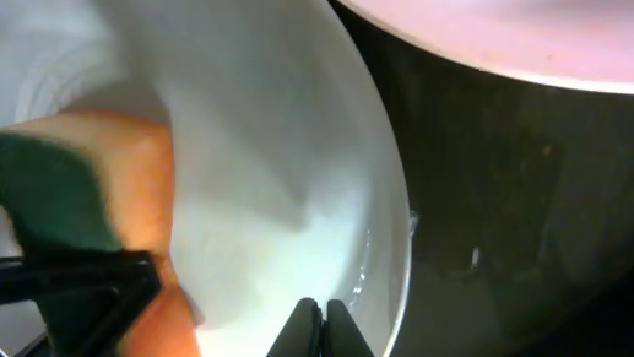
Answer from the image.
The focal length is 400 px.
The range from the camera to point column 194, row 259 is 14.1cm.
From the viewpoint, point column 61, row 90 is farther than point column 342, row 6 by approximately 4.0cm.
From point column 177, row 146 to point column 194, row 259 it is 4.1cm.
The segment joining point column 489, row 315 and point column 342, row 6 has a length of 9.4cm.
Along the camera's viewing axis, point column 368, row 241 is 11.7cm out.
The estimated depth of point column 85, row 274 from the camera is 12.1cm.
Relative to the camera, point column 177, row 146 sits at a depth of 12.7cm.
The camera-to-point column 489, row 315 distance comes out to 11.4cm.
